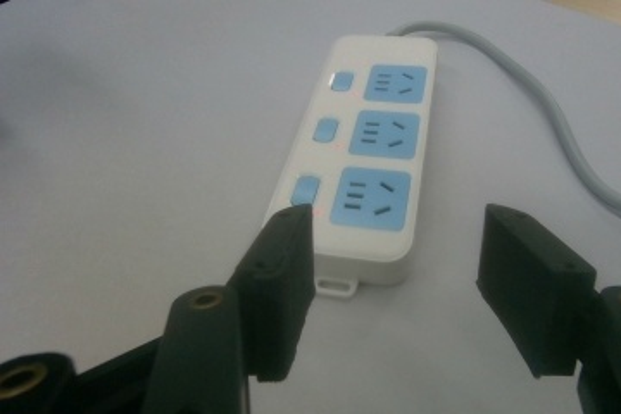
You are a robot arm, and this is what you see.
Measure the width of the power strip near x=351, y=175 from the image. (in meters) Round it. My estimate is 0.07 meters.
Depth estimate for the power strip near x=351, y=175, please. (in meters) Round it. The camera is 0.19 meters from the power strip near x=351, y=175.
